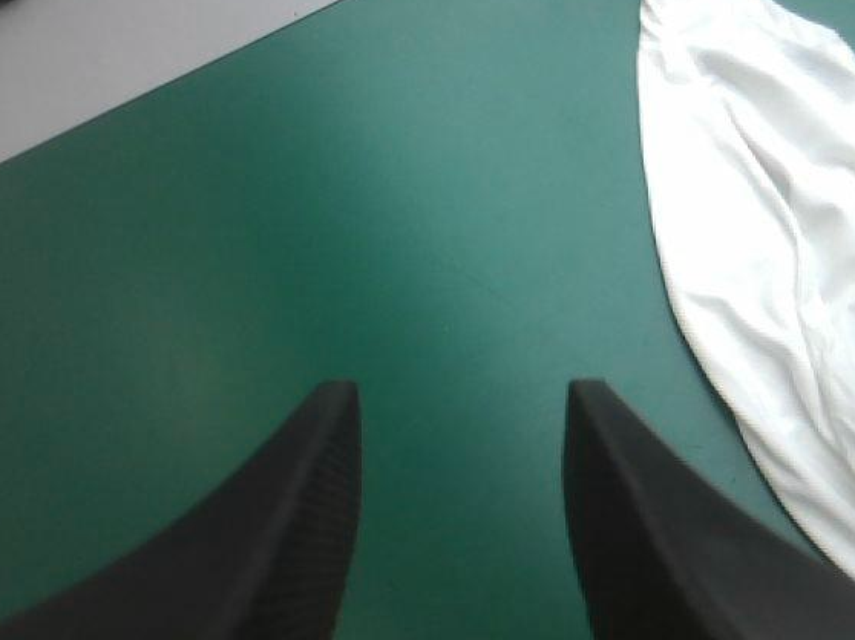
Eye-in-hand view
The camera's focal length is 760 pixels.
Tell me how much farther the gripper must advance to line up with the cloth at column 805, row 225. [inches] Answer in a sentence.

The cloth at column 805, row 225 lies ahead of the gripper tips, along the gripper axis, by 12.4 inches.

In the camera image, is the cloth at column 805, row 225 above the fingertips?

Yes.

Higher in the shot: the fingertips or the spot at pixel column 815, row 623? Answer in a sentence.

In the shot, the fingertips appear higher than the spot at pixel column 815, row 623.

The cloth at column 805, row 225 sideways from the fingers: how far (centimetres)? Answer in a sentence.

To line the gripper up with the cloth at column 805, row 225, it needs to move 20.3 centimetres to the right.

